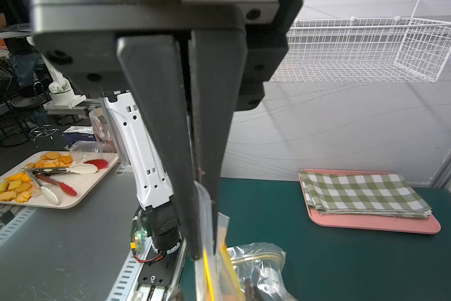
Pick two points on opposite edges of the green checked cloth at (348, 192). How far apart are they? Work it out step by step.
True size ≈ 32.2 cm
Endpoints: (304, 191), (419, 196)
Apparent size = √((419 - 304)² + (196 - 191)²) = 115 px
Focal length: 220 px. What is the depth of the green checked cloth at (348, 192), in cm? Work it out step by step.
Distance = focal length × true size / apparent size = 220 × 32.2 / 115 = 61.6 cm
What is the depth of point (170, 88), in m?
0.077
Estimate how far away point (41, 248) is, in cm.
53.7
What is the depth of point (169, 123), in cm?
8.0
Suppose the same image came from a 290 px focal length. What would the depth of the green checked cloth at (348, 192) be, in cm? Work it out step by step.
Distance = focal length × true size / apparent size = 290 × 32.2 / 115 = 81.2 cm
